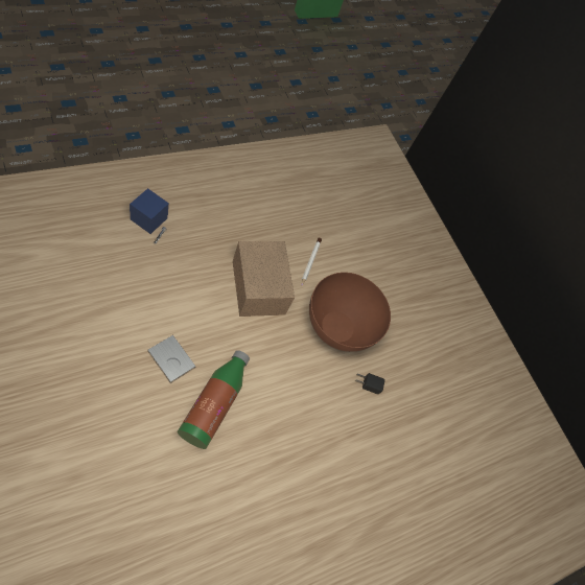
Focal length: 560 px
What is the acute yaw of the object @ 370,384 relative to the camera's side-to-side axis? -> 16 deg
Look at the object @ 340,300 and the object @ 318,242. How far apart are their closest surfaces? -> 2.2 in
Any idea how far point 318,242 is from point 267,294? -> 8.7 in
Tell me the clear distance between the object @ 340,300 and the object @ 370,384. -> 1.7 in
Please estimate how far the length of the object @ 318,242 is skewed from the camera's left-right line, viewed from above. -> 71 deg
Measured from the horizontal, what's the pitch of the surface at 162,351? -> 0 deg
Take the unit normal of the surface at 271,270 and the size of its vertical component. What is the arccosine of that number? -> 0 deg
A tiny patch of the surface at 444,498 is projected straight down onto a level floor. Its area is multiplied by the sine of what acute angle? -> 90 deg
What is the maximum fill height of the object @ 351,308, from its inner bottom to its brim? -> 3.2 in
